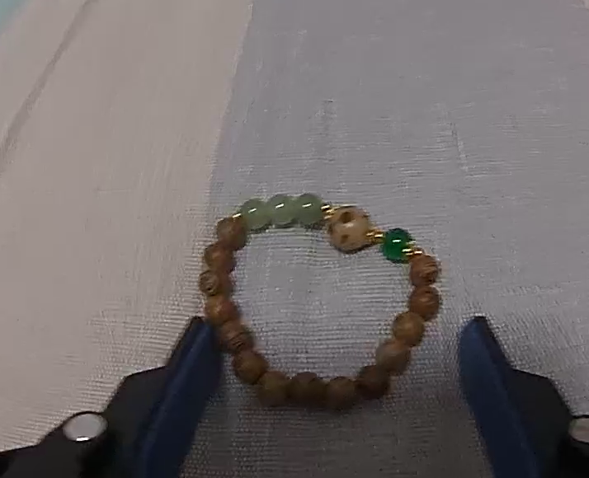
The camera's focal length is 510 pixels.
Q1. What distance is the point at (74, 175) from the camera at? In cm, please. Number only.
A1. 15.9

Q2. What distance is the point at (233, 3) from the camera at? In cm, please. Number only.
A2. 19.9

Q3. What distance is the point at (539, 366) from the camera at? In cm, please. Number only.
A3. 11.1

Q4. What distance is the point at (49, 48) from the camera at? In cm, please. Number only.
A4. 20.2

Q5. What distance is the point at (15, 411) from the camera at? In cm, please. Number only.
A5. 12.0

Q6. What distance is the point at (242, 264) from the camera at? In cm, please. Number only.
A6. 13.3

